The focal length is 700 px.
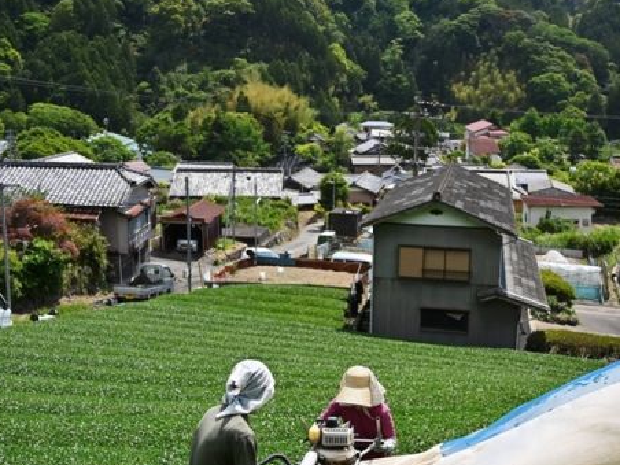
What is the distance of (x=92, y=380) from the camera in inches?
594

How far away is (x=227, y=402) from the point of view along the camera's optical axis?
5168 mm

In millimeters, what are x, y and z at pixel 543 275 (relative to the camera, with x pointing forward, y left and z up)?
(36814, -12518, -2282)

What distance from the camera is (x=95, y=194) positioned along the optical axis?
35.2 metres

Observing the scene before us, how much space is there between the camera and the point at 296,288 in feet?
101

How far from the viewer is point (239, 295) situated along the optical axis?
28.7 m

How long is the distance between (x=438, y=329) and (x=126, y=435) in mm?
16031

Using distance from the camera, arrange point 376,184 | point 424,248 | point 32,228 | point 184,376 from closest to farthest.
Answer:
1. point 184,376
2. point 424,248
3. point 32,228
4. point 376,184

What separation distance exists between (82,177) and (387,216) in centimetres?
1872

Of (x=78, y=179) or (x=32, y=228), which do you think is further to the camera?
(x=78, y=179)

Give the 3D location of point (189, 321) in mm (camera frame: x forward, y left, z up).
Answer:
(22892, 3819, -2856)

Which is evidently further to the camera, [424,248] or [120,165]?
[120,165]

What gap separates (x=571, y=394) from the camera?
652cm

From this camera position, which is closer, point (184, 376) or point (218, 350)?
point (184, 376)

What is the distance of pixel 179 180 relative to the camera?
62.6 metres

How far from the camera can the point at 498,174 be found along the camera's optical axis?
6265 centimetres

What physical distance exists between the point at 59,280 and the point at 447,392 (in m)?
21.1

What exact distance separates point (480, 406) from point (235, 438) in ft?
26.1

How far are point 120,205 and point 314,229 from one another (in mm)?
25954

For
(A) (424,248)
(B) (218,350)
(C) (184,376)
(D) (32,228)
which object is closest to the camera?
(C) (184,376)

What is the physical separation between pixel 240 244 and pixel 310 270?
1302 cm

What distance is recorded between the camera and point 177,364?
16.4 meters

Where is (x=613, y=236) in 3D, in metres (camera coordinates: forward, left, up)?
(50.26, -22.37, -0.32)
